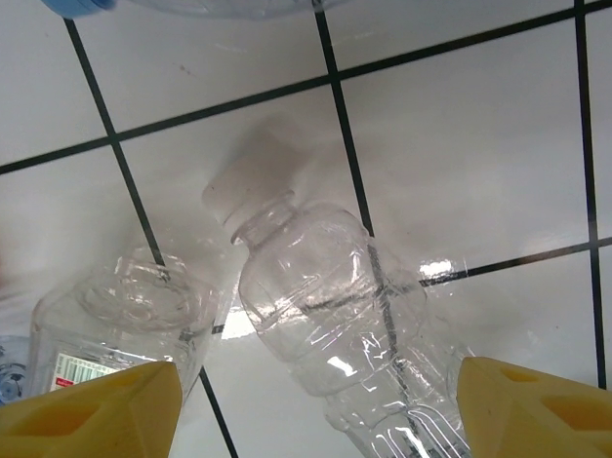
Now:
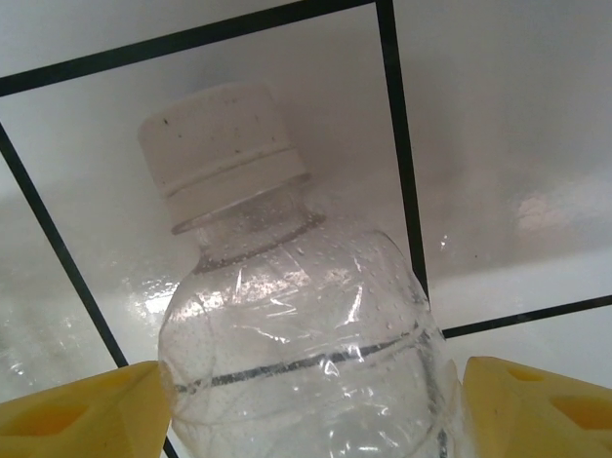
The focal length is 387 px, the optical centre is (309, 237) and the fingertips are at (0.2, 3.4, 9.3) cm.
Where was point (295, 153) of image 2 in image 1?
[279, 180]
